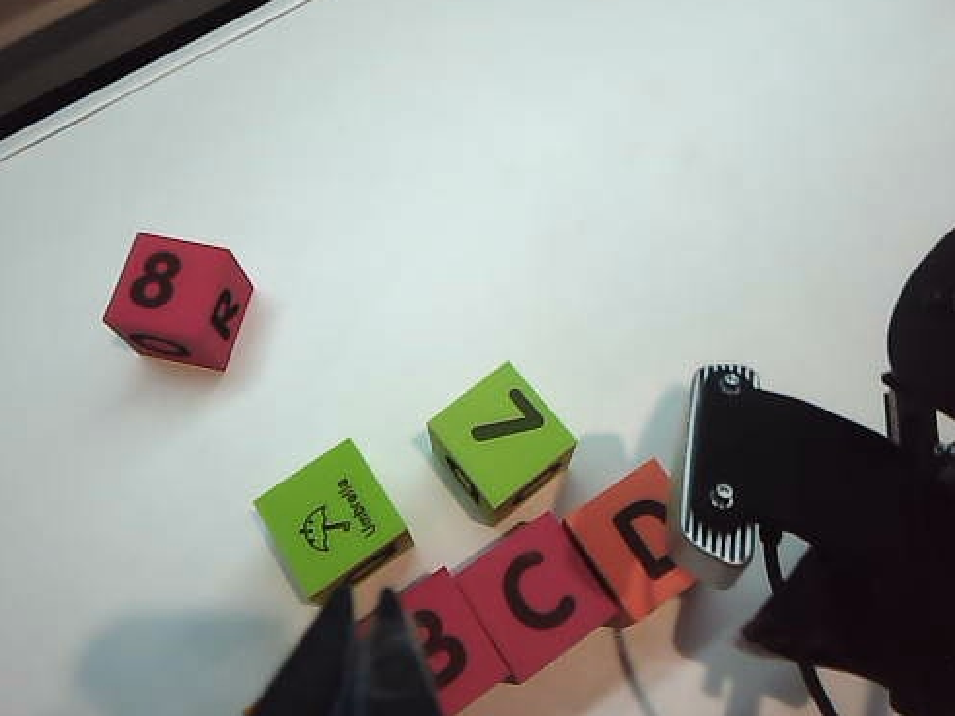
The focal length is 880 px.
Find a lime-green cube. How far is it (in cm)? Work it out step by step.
Pixel: (335, 524)
Edge pixels: (298, 471), (364, 575)
Span in pixels = √((364 − 298)² + (575 − 471)²) = 123 px
Actual span ≈ 5.5 cm
Distance = focal length × actual span / span in pixels = 880 × 5.5 / 123 = 39.3 cm
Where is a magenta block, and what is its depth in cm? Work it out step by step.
Pixel: (533, 592)
Edge pixels: (484, 629), (584, 561)
Span in pixels = √((584 − 484)² + (629 − 561)²) = 121 px
Actual span ≈ 5.1 cm
Distance = focal length × actual span / span in pixels = 880 × 5.1 / 121 = 37.1 cm
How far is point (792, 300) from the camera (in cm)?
47.9
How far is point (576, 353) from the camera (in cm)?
47.2
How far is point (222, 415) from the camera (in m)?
0.47
